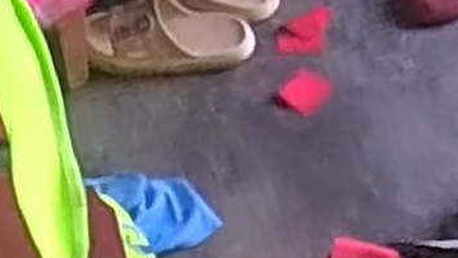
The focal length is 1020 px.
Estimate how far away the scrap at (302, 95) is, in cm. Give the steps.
Edge pixels: (285, 109), (320, 73)
Real span ≈ 6.2 cm
Span in the image = √((320 - 285)² + (109 - 73)²) = 50 px
Distance = focal length · real span / span in the image = 1020 · 6.2 / 50 = 126.5 cm
